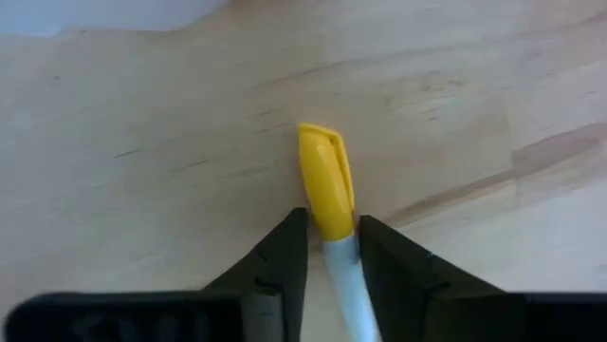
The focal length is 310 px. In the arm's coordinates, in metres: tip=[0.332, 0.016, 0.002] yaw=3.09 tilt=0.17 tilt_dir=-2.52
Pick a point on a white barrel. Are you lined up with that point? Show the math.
White barrel: at (348, 275)
Where the gripper would land: (334, 227)
Error right in the image ~ 0.003 m
Error up in the image ~ -0.012 m
Image right, in the arm's axes = (cos(yaw), sin(yaw)) = (cos(3.09), sin(3.09)) = (-0.999, 0.052)
Image up, in the arm's axes = (-sin(yaw), cos(yaw)) = (-0.052, -0.999)
Move = error right * image right + error up * image up = 0.003 * (-0.999, 0.052) + (-0.012) * (-0.052, -0.999) = (-0.002, 0.012) m
Goal = tip + move = (0.332, 0.016) + (-0.002, 0.012) = (0.330, 0.028) m
Distance to move = sqrt((-0.002)**2 + 0.012**2) = 0.012 m
Lined up (within 0.02 m)? 0.012 < 0.02, so yes
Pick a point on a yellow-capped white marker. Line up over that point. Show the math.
Yellow-capped white marker: at (325, 180)
Where the gripper would land: (334, 227)
Error right in the image ~ -0.006 m
Error up in the image ~ 0.021 m
Image right, in the arm's axes = (cos(yaw), sin(yaw)) = (cos(3.09), sin(3.09)) = (-0.999, 0.052)
Image up, in the arm's axes = (-sin(yaw), cos(yaw)) = (-0.052, -0.999)
Move = error right * image right + error up * image up = -0.006 * (-0.999, 0.052) + 0.021 * (-0.052, -0.999) = (0.005, -0.021) m
Goal = tip + move = (0.332, 0.016) + (0.005, -0.021) = (0.337, -0.005) m
Distance to move = sqrt(0.005**2 + (-0.021)**2) = 0.022 m
Lined up already (within 0.02 m)? 0.022 >= 0.02, so no
